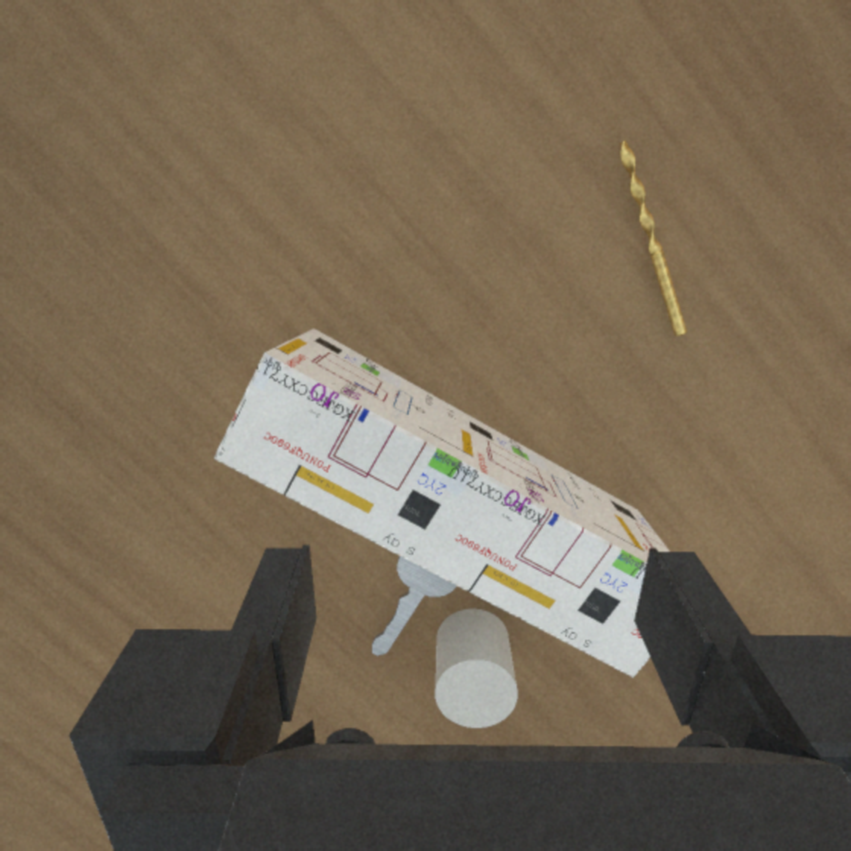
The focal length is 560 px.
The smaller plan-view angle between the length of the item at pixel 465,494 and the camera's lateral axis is 29°.
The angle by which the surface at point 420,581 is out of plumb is 89°.
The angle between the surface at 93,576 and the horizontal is 0°.
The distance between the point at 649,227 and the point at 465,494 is 10.0 centimetres.
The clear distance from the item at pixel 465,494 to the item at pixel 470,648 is 3.2 centimetres.
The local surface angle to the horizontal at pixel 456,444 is 90°.
